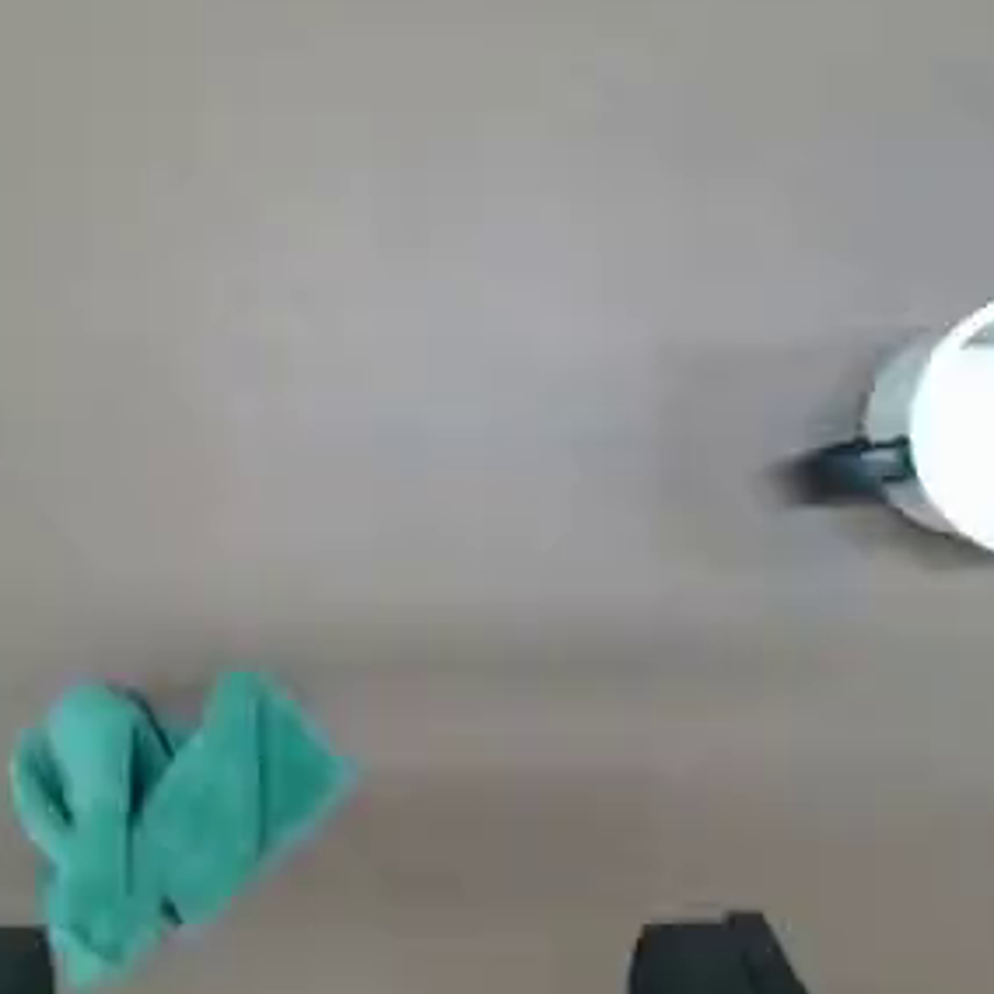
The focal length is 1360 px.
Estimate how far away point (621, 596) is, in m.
0.569
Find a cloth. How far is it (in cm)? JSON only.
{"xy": [166, 806], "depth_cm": 54.3}
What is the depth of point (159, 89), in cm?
56.5
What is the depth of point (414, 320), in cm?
56.6
